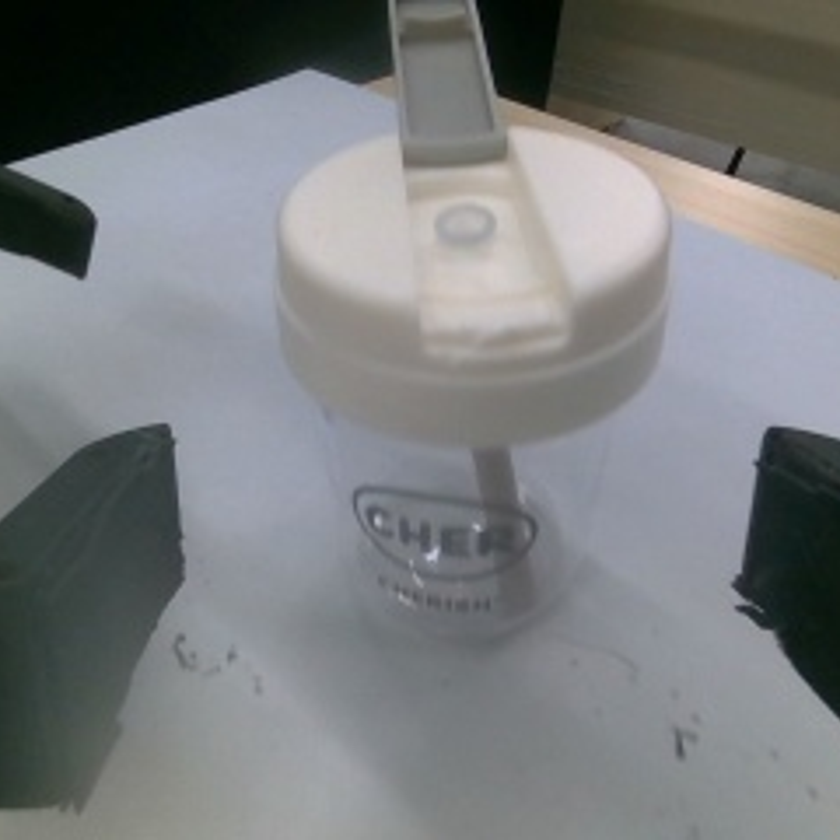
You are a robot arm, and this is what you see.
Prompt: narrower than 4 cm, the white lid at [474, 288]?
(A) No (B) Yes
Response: A

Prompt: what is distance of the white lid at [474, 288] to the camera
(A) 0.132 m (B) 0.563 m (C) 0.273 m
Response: A

